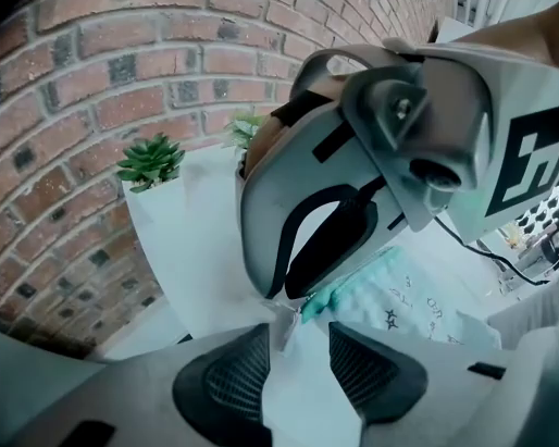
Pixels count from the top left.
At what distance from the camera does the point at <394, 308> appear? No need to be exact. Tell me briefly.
Roughly 107 mm from the viewpoint.
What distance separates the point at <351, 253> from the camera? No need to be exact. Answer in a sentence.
It's about 107 mm away.
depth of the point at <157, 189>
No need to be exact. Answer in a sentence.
I'd estimate 151 mm.
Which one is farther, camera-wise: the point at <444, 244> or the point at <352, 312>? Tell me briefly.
Looks like the point at <444, 244>.
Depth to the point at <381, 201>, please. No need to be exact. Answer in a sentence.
That's 91 mm.
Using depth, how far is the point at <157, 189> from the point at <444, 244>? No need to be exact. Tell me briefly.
Looks like 427 mm.
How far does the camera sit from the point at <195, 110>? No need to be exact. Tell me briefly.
271 mm, roughly.
